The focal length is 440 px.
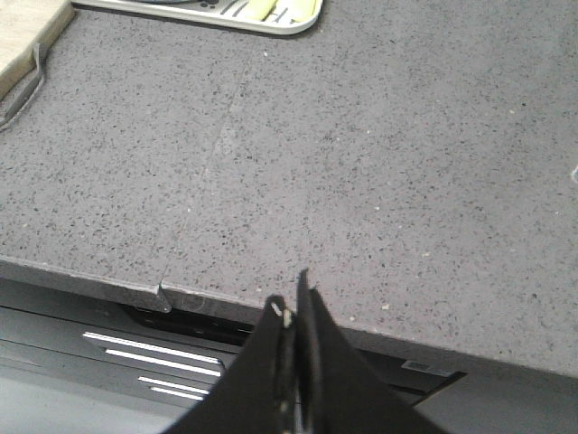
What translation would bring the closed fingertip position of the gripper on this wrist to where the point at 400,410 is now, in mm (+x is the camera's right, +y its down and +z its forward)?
(14, -2, -51)

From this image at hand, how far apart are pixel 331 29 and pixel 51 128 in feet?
0.84

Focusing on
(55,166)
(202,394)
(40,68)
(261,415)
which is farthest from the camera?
(202,394)

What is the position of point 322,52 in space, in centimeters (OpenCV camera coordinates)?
(3.3, -13.8, 40.0)

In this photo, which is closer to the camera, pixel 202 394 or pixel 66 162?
pixel 66 162

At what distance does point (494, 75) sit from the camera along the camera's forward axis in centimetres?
38.9

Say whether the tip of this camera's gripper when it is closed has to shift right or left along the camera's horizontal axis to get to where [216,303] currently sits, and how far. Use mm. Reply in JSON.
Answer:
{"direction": "left", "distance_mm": 47}

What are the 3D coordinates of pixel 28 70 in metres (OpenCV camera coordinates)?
(-0.216, -0.113, 0.376)

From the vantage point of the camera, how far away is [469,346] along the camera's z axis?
26.3 centimetres

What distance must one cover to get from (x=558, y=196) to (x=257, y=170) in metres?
0.22

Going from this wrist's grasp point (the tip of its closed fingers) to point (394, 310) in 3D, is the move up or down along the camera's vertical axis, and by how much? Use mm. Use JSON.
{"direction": "down", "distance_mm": 32}

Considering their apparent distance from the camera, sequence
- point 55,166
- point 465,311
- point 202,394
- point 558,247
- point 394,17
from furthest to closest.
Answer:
point 202,394 > point 394,17 > point 55,166 > point 558,247 > point 465,311

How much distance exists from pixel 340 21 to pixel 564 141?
0.22 m

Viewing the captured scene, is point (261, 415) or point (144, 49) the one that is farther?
point (144, 49)

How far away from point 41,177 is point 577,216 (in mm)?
380

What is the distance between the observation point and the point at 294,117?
357 mm

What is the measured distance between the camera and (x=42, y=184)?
1.044ft

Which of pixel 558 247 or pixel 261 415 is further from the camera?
pixel 558 247

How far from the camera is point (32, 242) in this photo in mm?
294

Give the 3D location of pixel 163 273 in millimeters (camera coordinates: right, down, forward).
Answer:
(-78, 43, 284)

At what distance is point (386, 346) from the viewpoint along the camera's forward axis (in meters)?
0.28

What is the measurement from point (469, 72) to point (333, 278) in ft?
0.76

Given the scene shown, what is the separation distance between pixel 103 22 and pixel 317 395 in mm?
435

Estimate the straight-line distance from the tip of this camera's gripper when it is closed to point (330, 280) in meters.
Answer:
0.17

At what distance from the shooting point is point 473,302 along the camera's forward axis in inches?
10.93

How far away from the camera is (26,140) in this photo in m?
0.34

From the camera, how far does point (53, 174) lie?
32.3 cm
